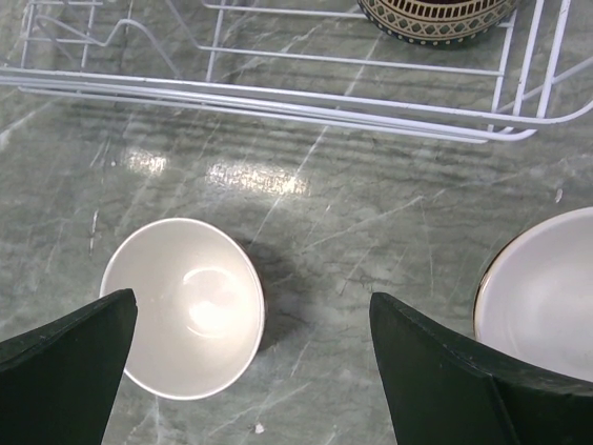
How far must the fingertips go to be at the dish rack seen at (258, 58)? 0.233 metres
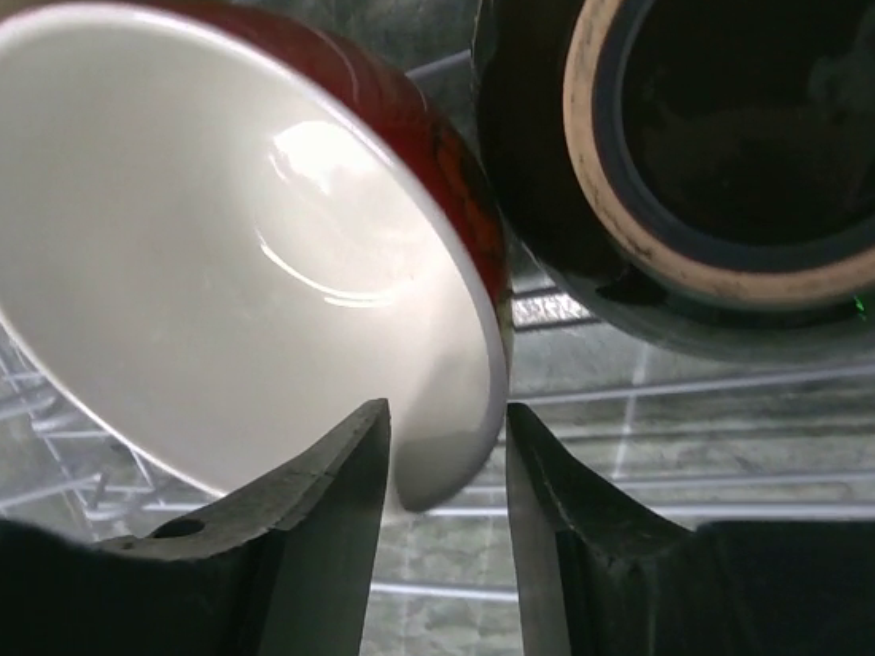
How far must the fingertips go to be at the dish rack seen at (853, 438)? 0.117 metres
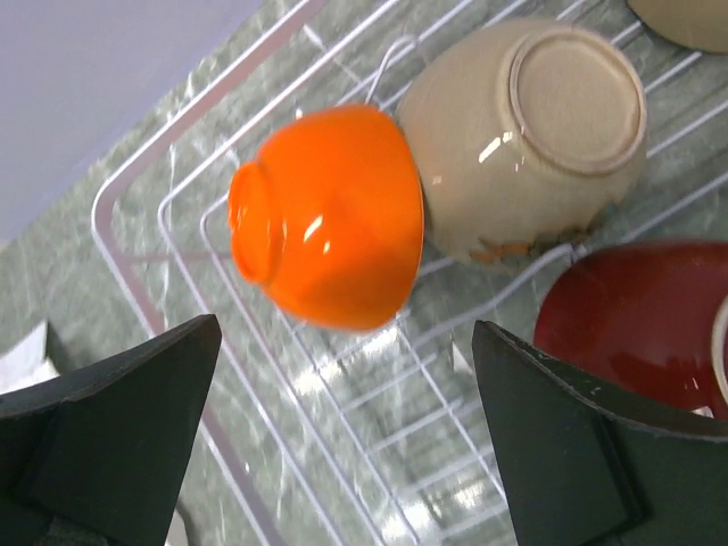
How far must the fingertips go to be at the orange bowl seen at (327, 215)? 0.055 metres
